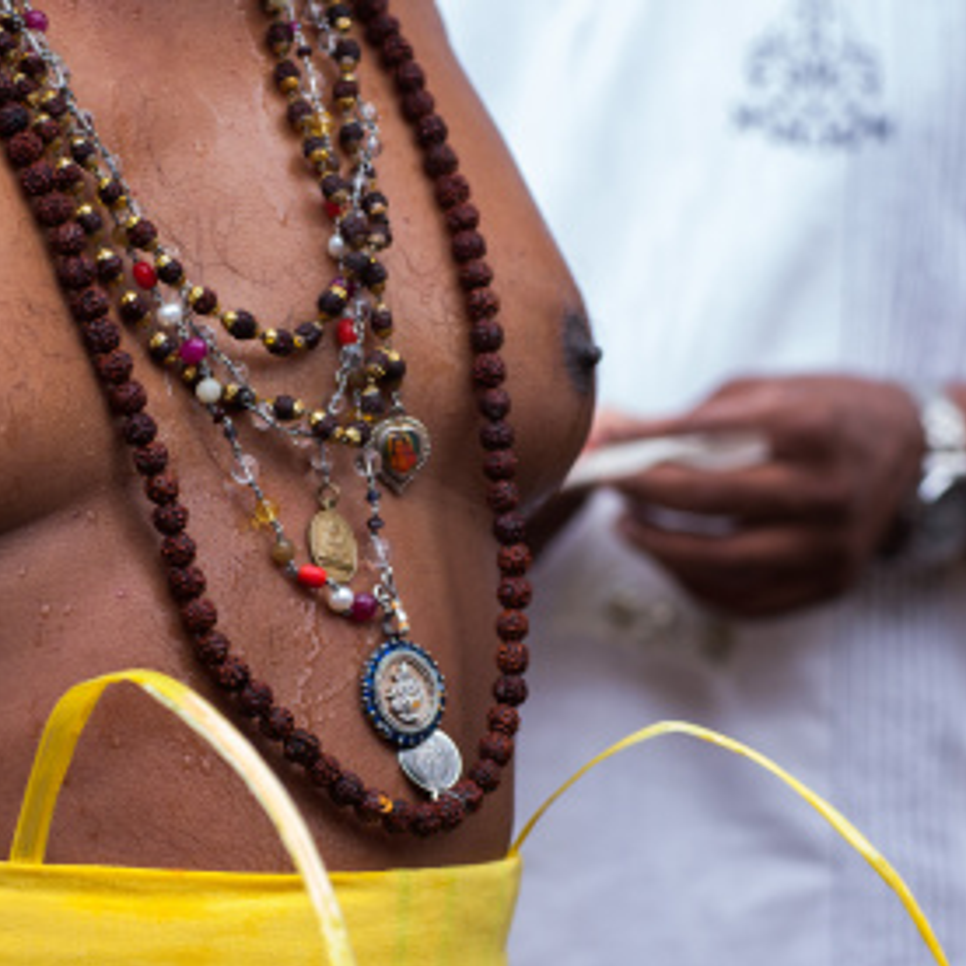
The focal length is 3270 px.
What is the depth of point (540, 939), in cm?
138.8
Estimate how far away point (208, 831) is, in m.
0.999
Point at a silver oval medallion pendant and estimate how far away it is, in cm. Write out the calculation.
Location: (404, 694)
Opposite edges: (393, 642), (411, 747)
Span in pixels = √((411 - 393)² + (747 - 642)²) = 107 px
True span ≈ 3.4 cm
Depth = focal length · true span / span in pixels = 3270 · 3.4 / 107 = 103.9 cm
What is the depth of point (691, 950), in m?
1.379
